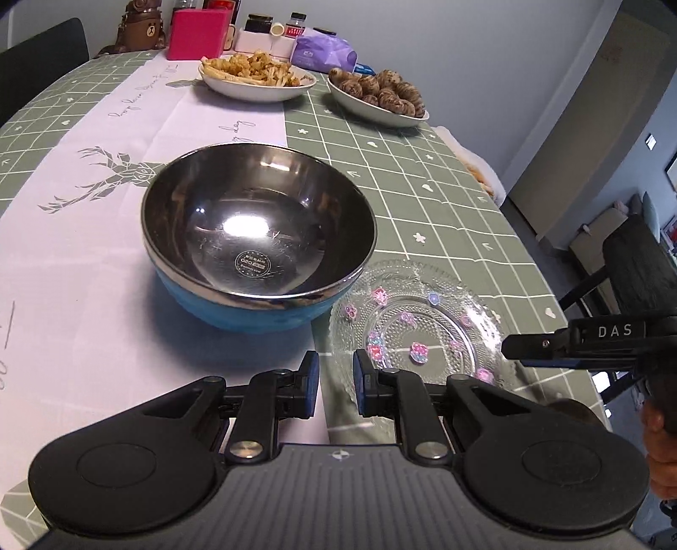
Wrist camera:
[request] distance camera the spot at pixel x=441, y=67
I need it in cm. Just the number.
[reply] 85
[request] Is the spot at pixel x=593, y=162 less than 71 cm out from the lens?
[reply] no
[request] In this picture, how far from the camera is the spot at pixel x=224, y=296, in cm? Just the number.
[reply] 12
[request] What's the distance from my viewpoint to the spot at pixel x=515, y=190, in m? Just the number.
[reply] 2.39
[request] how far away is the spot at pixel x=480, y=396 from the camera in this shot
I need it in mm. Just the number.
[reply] 85
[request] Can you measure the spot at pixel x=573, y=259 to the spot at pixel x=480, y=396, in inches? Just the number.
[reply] 109
